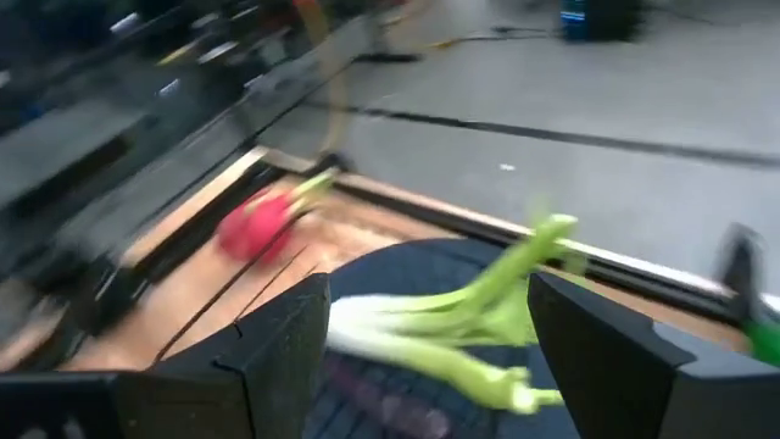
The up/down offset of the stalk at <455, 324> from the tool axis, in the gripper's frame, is 18.5 centimetres down.
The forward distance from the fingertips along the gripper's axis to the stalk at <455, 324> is 24.1 centimetres.
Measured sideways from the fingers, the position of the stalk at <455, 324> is 4.7 centimetres right.
